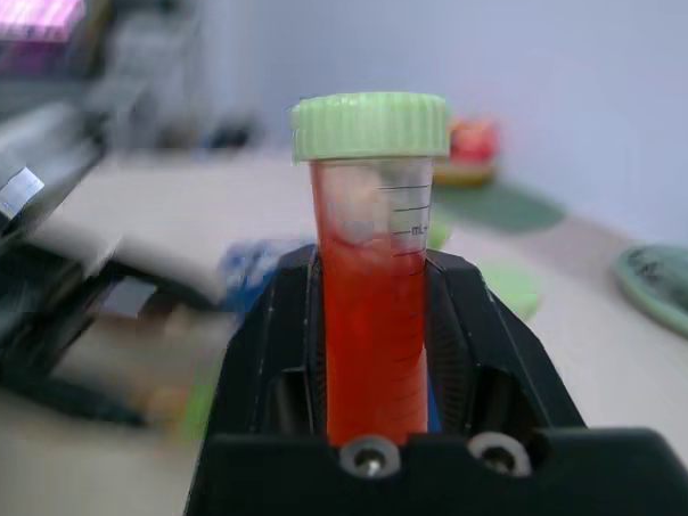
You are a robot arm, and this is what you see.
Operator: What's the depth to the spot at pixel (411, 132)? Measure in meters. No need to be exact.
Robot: 0.08 m
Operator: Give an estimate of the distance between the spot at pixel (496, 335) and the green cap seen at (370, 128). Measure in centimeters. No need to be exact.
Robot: 4 cm
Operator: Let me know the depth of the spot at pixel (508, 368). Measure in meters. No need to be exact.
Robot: 0.07 m
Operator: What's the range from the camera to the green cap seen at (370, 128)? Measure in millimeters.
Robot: 80 mm
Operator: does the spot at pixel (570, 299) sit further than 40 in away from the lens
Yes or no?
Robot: no
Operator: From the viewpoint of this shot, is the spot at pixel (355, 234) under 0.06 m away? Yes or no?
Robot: no
